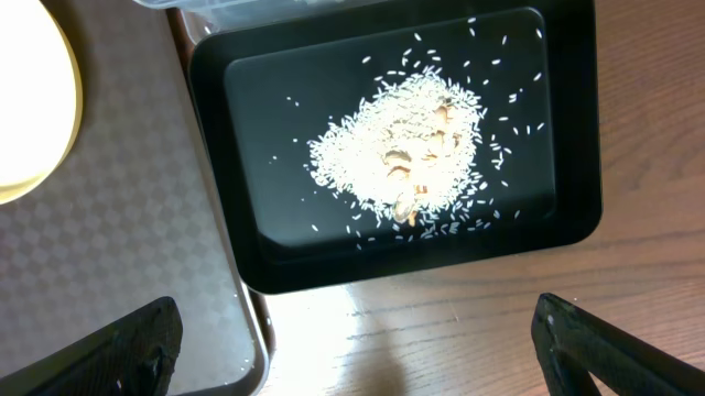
Operator: I need the approach-axis distance from the fingertips to the pale yellow plate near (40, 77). (Unit: centimetres) Just the number.
Robot: 21.1
Operator: Give me the in-plane correction for aiming the gripper at the black tray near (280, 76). (Unit: centimetres)
Robot: 5.5 to the left and 4.1 up
Operator: How far forward is the black tray, measured from the fingertips along where the gripper points (centimetres)? Just the number.
Robot: 21.6
Operator: What would it take, sideways and vertically, for the arm to point at the pale yellow plate (centimetres)?
Robot: 23.8 to the left and 4.2 up
